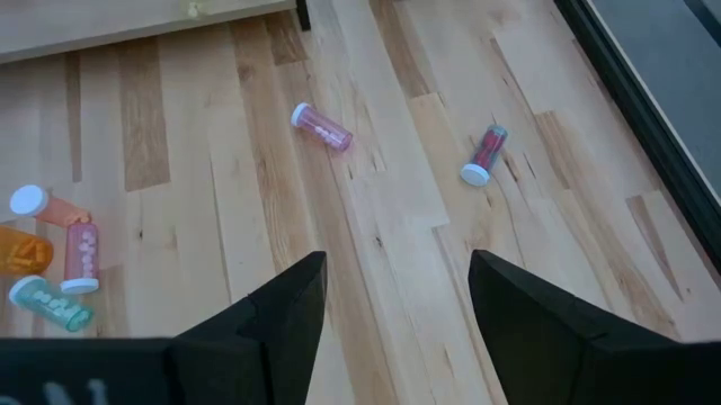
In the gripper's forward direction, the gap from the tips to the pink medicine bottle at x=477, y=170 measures 24 cm.
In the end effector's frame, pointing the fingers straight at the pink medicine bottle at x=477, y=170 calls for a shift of 10 cm to the right and 4 cm down.
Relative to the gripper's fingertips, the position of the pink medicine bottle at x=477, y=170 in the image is higher.
